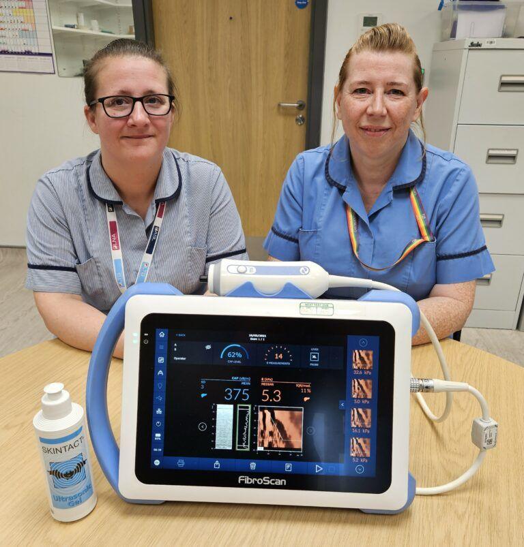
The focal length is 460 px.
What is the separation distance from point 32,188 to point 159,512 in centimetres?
342

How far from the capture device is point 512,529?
0.60 meters

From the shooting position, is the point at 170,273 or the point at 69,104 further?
the point at 69,104

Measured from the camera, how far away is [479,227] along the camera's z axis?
50.7 inches

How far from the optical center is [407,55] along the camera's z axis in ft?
4.07

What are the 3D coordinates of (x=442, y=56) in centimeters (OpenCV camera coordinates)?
(104, -125, 267)

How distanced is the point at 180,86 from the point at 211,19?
48 cm

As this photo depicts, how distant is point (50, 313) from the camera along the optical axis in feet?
3.54

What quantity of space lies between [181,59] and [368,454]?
10.5 feet

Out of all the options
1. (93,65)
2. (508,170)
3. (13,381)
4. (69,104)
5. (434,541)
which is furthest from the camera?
(69,104)

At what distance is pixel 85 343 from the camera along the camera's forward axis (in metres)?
1.01

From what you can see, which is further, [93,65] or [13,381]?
[93,65]

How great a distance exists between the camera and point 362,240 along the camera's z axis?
4.31 ft

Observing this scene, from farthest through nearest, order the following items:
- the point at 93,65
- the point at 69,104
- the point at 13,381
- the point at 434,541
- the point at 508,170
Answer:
the point at 69,104
the point at 508,170
the point at 93,65
the point at 13,381
the point at 434,541

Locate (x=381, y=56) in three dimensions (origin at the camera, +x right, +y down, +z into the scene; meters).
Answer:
(0.32, -0.58, 1.23)

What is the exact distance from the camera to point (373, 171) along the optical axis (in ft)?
4.40

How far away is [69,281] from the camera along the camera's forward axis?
3.84 feet

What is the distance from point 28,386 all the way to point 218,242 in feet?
2.16

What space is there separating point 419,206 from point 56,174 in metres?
0.98

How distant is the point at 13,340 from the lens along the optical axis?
250 centimetres

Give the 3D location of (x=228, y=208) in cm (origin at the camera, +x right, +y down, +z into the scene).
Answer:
(-10, -19, 138)

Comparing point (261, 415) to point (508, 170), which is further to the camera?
point (508, 170)
